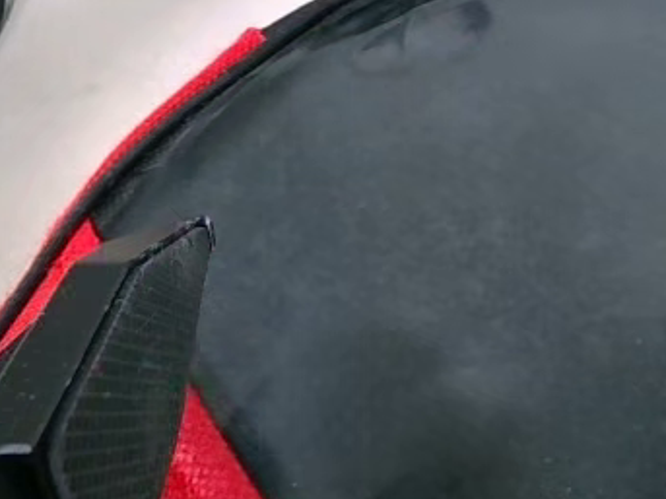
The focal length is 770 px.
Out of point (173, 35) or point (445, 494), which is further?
point (173, 35)

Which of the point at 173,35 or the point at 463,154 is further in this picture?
the point at 173,35

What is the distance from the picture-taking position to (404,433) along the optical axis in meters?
0.119

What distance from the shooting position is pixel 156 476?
8.6 centimetres

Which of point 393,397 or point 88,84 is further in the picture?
point 88,84

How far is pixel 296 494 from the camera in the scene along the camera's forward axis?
0.115m

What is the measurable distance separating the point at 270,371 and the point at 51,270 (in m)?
0.044

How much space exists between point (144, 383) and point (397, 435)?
0.049m

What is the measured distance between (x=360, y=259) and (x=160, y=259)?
2.09 inches

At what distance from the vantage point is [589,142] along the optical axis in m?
0.141

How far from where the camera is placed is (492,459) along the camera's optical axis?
4.59 inches

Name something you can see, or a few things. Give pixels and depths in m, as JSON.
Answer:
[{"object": "table tennis paddle", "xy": [540, 134], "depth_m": 0.143}]

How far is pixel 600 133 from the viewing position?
14.2cm

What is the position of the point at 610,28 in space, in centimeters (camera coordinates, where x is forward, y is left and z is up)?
(15.1, -5.7, 4.6)

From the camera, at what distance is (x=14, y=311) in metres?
0.156

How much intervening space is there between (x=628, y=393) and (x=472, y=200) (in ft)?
0.136

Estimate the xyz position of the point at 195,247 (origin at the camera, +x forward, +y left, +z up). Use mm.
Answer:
(105, 18, 0)

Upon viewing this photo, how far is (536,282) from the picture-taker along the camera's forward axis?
12.9 cm
